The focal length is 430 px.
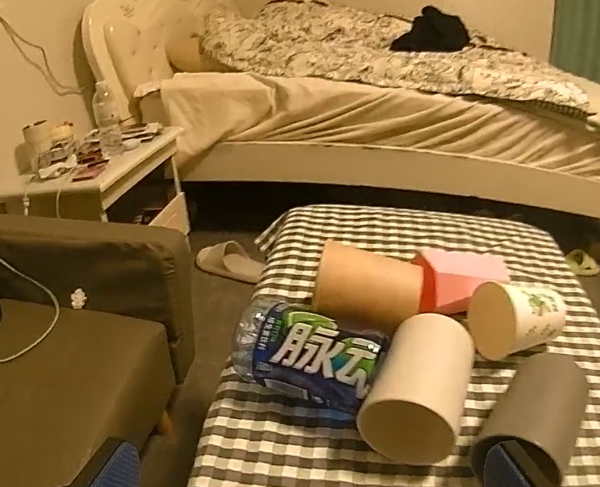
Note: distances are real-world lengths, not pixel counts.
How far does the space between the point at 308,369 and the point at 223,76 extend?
4.405 ft

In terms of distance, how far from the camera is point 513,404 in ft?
0.812

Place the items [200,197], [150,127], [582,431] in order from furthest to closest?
[200,197], [150,127], [582,431]

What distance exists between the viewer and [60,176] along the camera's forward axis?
3.211ft

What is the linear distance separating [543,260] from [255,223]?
1254mm

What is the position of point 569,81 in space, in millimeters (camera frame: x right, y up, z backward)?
(954, 642, -1262)

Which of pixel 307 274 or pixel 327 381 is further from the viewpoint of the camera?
pixel 307 274

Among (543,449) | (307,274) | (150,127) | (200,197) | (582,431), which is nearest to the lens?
(543,449)

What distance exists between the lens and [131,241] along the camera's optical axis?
725 millimetres

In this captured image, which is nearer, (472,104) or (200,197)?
(472,104)

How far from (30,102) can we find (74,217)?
47.7 cm

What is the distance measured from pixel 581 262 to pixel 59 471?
1.726 m

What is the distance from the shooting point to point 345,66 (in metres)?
1.390

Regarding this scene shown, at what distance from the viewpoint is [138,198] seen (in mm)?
1313

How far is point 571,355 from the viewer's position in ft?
1.183

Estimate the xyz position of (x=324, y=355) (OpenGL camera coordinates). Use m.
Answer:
(0.017, -0.078, -0.293)

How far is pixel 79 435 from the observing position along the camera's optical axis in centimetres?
51.8

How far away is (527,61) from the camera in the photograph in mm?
1617

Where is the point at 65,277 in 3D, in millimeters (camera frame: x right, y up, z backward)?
(-472, -50, -770)

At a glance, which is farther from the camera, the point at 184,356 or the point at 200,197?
the point at 200,197

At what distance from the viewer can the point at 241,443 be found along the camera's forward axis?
0.294 m

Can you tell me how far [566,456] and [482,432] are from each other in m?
0.061

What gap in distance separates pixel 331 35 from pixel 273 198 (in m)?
0.776
